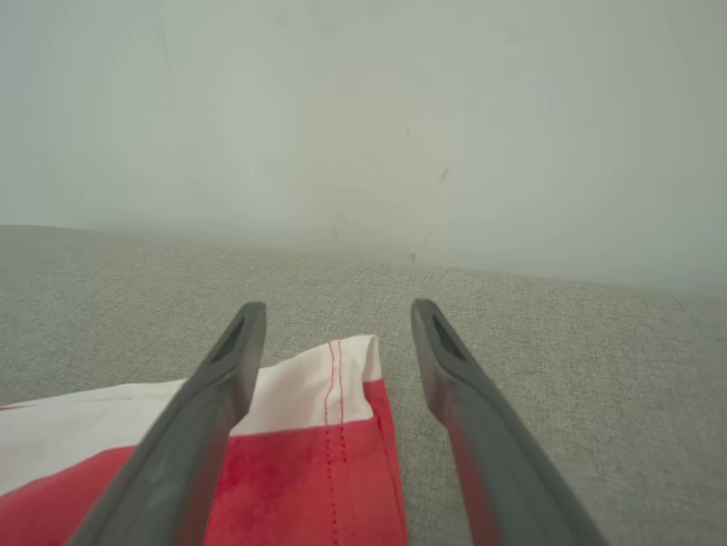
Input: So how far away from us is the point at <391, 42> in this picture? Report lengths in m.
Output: roughly 0.323 m
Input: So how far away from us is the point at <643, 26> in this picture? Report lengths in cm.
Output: roughly 26.3 cm
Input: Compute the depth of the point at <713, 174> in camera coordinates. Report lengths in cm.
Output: roughly 29.0 cm
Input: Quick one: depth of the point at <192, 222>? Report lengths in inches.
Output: roughly 20.4 in
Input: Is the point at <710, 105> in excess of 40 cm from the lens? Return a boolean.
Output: false
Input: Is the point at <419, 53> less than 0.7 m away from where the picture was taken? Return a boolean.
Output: true
